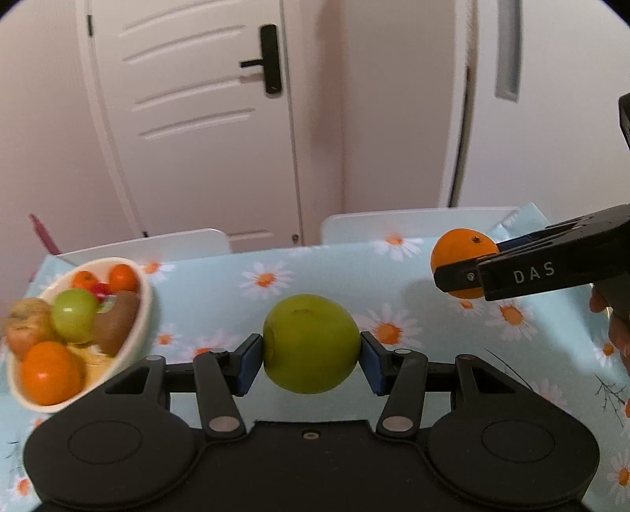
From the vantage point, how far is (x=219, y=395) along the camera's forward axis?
0.074 metres

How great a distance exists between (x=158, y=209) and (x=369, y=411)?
51.45 inches

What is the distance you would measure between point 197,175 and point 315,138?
50.7cm

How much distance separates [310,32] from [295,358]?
1102 millimetres

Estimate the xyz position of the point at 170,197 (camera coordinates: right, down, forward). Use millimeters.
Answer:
(-623, -333, 1163)

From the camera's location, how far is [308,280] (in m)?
0.293

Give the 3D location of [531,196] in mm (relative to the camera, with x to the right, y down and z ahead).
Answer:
(380, -132, 391)

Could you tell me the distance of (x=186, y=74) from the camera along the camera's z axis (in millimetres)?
835

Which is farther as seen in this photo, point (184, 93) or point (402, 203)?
point (184, 93)

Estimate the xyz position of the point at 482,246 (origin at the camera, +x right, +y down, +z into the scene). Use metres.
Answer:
(0.119, -0.018, 0.181)

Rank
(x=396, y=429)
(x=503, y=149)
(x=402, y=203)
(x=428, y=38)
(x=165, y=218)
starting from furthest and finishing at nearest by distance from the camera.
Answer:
(x=165, y=218) > (x=402, y=203) > (x=503, y=149) > (x=428, y=38) > (x=396, y=429)

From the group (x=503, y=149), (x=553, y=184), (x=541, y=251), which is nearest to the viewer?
(x=541, y=251)

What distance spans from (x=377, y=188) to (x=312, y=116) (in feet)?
1.649

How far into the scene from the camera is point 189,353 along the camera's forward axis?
233mm

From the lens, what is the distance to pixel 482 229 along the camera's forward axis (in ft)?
1.089

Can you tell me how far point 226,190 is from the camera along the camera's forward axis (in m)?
1.180

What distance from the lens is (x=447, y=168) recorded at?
1.168 ft

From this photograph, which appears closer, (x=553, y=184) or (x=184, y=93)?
(x=553, y=184)

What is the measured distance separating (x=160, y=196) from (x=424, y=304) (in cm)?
123.7

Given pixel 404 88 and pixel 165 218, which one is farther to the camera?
pixel 165 218

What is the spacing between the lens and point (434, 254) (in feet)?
0.663

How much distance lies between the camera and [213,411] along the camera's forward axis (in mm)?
66

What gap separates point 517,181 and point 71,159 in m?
1.307
